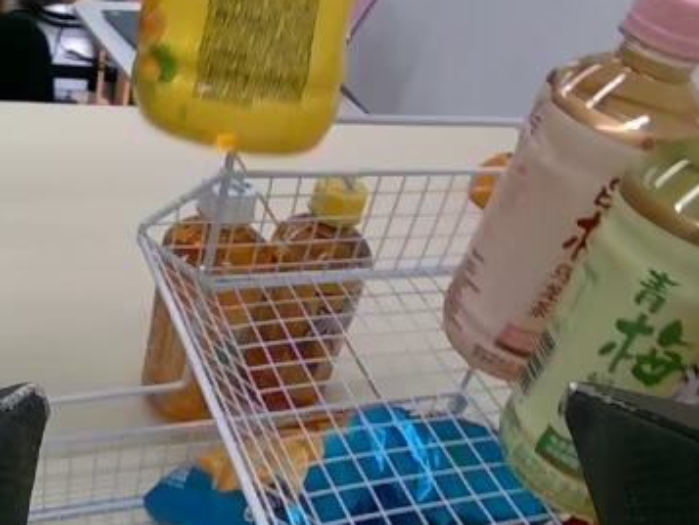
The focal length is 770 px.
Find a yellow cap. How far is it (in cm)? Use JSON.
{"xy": [337, 200], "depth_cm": 40.4}
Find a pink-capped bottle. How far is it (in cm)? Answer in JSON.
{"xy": [607, 106], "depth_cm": 25.1}
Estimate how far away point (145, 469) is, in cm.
42.4
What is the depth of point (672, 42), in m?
0.238
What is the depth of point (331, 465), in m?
0.326
